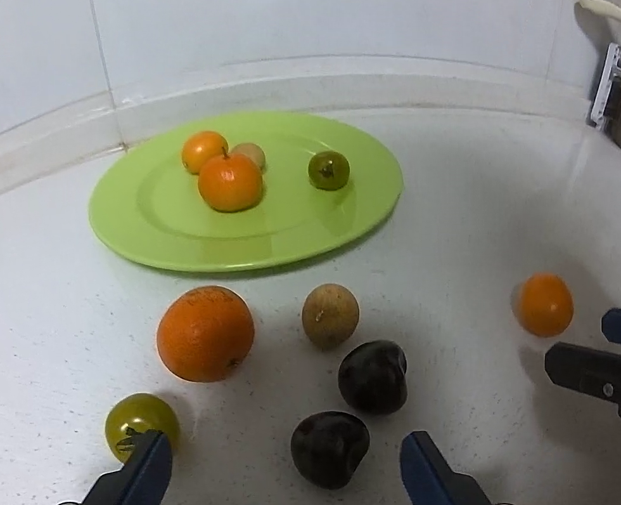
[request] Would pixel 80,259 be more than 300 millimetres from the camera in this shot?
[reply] nope
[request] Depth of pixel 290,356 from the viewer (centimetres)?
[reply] About 17.1 centimetres from the camera.
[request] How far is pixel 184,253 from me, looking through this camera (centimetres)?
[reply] I'd estimate 20.2 centimetres.
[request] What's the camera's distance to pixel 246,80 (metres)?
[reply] I'd say 0.374 metres.
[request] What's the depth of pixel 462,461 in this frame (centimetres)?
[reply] That's 13.2 centimetres.
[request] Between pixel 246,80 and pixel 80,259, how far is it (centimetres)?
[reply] Straight line: 24.9 centimetres.
